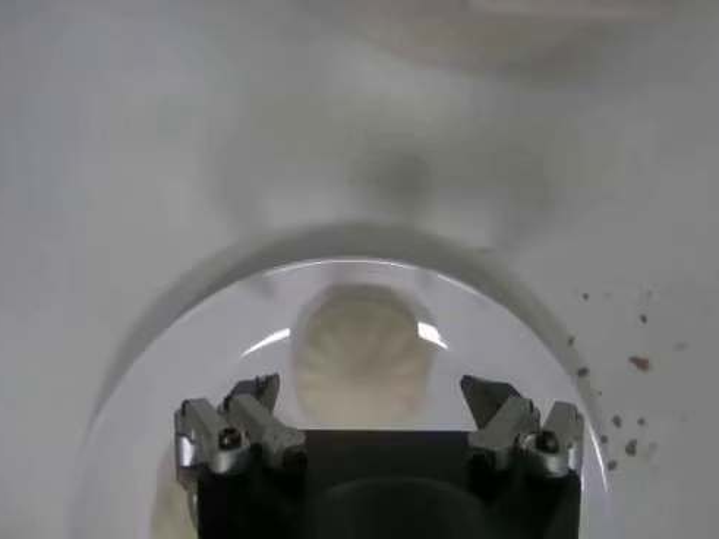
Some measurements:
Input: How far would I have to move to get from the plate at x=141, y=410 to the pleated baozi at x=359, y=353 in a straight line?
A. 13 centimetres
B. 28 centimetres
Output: A. 13 centimetres
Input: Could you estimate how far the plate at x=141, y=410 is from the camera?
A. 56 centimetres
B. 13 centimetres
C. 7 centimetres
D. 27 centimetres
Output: D. 27 centimetres
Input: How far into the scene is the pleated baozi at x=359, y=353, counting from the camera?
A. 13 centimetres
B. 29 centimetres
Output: B. 29 centimetres
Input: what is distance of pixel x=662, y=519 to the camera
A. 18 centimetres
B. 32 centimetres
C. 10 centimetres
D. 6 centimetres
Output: B. 32 centimetres
